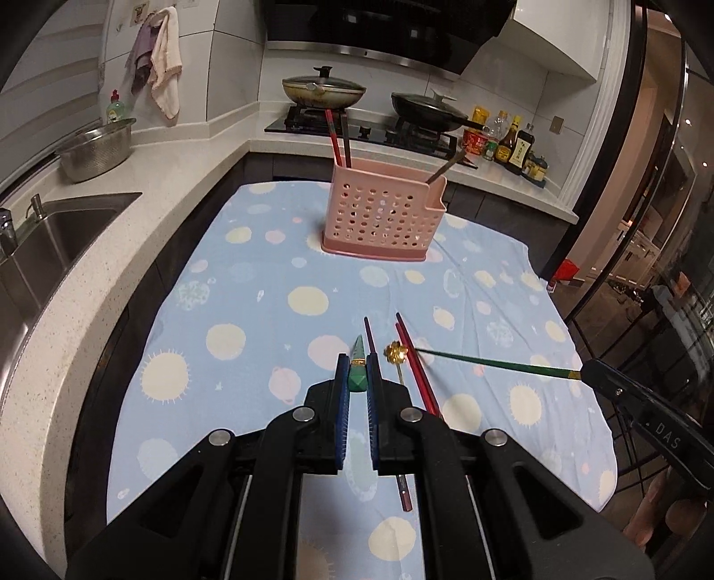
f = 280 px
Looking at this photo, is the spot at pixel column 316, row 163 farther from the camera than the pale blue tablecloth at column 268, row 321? Yes.
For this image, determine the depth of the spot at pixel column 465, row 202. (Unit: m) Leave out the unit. 0.875
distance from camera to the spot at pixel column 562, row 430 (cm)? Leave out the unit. 26.9
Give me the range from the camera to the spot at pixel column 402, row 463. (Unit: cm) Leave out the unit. 6.1
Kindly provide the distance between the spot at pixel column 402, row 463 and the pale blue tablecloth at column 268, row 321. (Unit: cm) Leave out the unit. 28.6
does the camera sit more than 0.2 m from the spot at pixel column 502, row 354 Yes.
